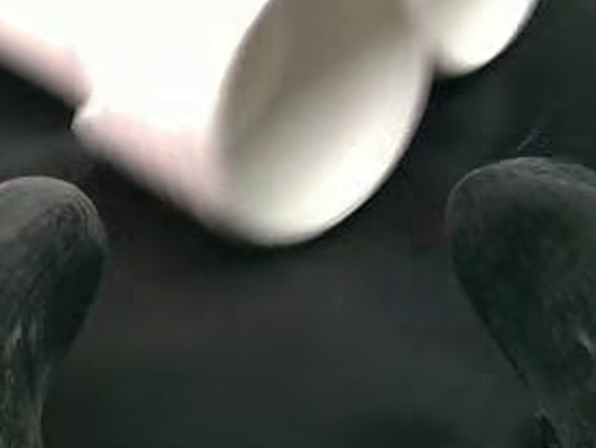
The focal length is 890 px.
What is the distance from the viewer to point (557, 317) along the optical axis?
8.3 centimetres

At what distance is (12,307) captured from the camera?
7.1 centimetres

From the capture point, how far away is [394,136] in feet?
0.368

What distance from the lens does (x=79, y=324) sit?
0.318ft

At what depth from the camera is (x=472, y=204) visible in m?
0.101

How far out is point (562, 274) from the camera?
0.268 feet
